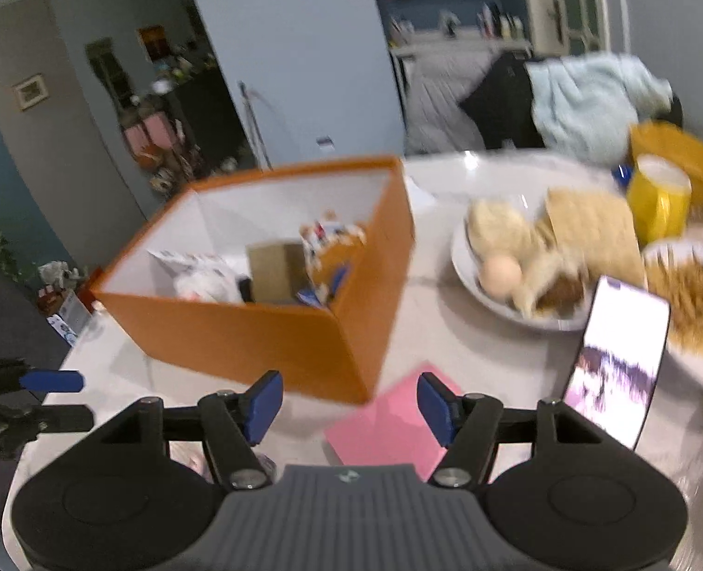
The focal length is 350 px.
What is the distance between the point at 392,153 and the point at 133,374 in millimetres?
1860

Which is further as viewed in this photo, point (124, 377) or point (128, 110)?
point (128, 110)

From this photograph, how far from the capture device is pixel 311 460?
253mm

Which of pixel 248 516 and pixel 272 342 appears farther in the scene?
pixel 272 342

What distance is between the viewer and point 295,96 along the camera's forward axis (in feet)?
5.568

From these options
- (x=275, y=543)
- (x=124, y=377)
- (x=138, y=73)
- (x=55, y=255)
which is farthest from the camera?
(x=138, y=73)

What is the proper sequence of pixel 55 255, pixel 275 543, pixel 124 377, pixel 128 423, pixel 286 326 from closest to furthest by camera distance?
1. pixel 275 543
2. pixel 128 423
3. pixel 286 326
4. pixel 124 377
5. pixel 55 255

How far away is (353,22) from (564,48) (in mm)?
1069

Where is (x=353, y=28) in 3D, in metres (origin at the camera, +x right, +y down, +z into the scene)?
(0.006, -1.304, 1.409)

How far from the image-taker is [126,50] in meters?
1.992

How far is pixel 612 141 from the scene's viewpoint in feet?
1.343

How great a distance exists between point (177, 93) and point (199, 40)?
120.3 centimetres

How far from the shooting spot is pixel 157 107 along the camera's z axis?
2.257m

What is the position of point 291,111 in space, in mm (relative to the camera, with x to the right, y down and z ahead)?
(-335, -975, 1764)

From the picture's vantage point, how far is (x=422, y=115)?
87.3cm

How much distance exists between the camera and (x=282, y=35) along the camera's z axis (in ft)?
4.760

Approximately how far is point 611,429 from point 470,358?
14.0 cm

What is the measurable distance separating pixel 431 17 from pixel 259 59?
1121mm

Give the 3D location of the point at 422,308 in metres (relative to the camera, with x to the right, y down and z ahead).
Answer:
(0.071, 0.023, 0.341)

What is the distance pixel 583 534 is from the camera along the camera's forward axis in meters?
0.036

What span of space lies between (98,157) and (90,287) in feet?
3.421

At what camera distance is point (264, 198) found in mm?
421

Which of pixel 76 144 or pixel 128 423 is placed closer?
pixel 128 423
